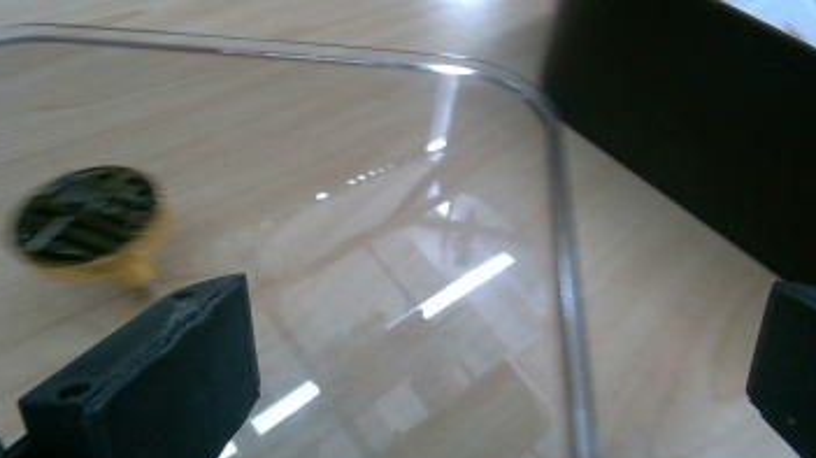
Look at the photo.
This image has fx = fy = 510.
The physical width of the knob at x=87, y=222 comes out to 3.3 cm.
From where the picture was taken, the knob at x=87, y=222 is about 11.7 cm away.
